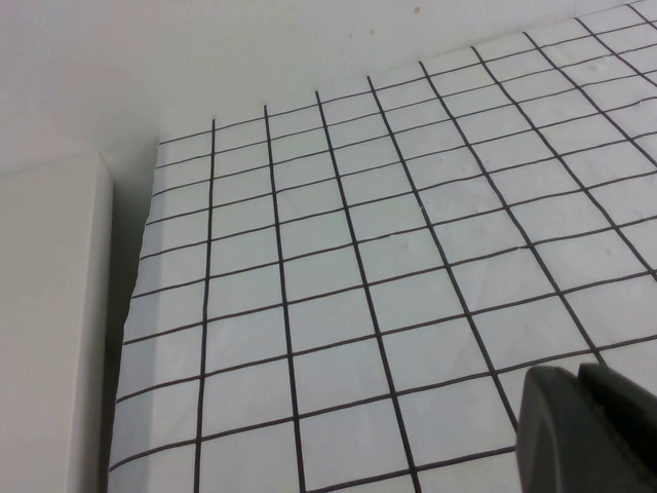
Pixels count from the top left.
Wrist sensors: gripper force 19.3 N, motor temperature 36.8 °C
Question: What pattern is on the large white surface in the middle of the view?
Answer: It has a grid of thin black lines.

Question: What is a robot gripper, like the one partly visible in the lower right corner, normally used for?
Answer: It is normally used to grasp and hold objects.

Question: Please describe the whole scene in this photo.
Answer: A white surface marked with thin black crossing lines fills most of the view. A plain white, box-like object stands along the left edge, and a pale, plain area lies along the top. Part of a dark gripper shows in the lower right corner.

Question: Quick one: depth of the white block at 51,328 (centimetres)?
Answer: 39.3cm

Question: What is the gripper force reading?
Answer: 19.3 N

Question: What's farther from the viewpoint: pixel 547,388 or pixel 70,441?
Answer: pixel 70,441

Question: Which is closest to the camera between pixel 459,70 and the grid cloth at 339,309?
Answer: the grid cloth at 339,309

